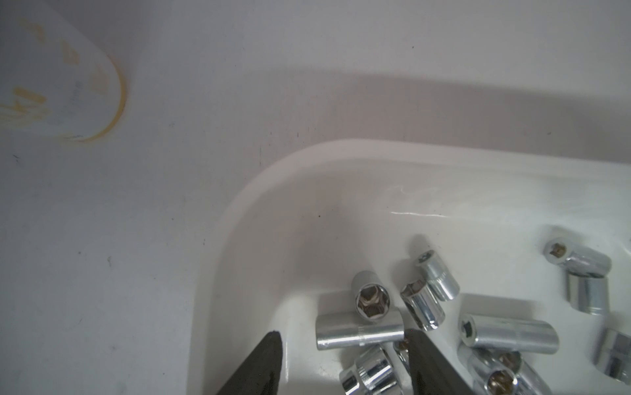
Prompt: Distance between end-effector fingertips and the silver socket at [485, 332]? Tell me briefly.
Response: 4in in a straight line.

Prompt: is the short chrome steel socket at [566, 254] more right than the gripper fingers
Response: yes

Prompt: What's the depth of the short chrome steel socket at [566, 254] in this frame? Tell me briefly.
Response: About 5in from the camera.

